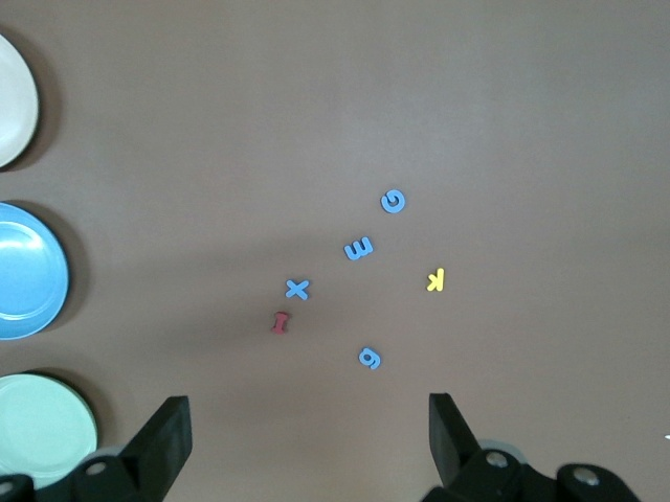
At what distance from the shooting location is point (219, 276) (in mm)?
592

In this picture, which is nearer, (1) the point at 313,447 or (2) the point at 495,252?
(2) the point at 495,252

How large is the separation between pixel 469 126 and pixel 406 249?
0.189m

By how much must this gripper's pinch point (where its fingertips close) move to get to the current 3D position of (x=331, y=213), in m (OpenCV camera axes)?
(0.002, -0.115, 0.412)

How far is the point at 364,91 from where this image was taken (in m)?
0.543

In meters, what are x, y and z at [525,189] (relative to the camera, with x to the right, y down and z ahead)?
(0.262, -0.088, 0.565)

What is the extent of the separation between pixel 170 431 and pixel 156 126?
521 millimetres

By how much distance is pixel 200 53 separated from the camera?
0.537m

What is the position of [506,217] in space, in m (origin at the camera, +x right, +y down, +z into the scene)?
(0.238, -0.051, 0.572)

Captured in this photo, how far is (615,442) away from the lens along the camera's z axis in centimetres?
63.1

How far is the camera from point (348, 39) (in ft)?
1.744

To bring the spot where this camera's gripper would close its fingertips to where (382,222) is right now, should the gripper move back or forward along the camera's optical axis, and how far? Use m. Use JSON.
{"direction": "forward", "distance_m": 0.413}

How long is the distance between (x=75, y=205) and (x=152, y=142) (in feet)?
0.478

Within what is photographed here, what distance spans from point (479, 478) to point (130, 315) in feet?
2.006

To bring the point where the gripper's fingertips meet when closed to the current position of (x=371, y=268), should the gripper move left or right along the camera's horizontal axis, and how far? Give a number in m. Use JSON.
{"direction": "right", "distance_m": 0.059}

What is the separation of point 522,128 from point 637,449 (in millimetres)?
535

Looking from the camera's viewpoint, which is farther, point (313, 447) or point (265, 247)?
point (313, 447)

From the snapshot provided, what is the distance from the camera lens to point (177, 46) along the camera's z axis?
0.535m

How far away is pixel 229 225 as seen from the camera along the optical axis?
1.898ft

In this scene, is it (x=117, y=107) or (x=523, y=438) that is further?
(x=523, y=438)

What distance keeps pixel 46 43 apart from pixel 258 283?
1.401 feet

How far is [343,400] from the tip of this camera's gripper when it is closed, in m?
0.491

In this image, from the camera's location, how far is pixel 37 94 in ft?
1.779

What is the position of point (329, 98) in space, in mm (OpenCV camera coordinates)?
(-11, -208, 546)

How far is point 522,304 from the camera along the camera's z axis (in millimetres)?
595
